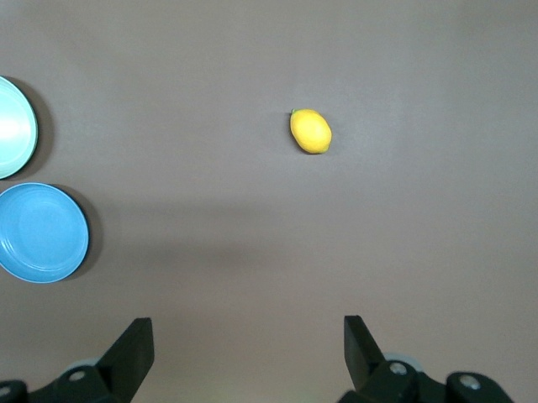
The lemon at pixel (311, 130) is located 43.8 centimetres from the end effector's fingertips.
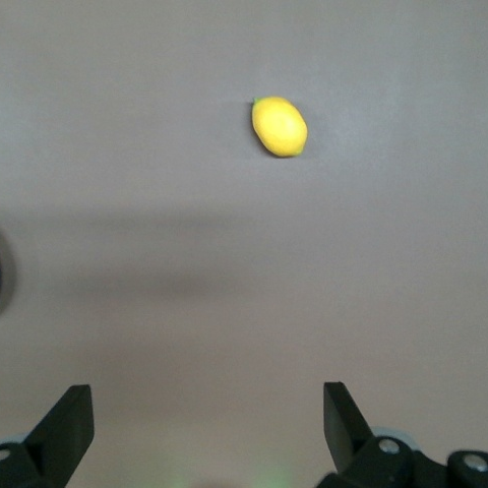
The lemon at pixel (279, 124) is located 40.6 centimetres from the end effector's fingertips.
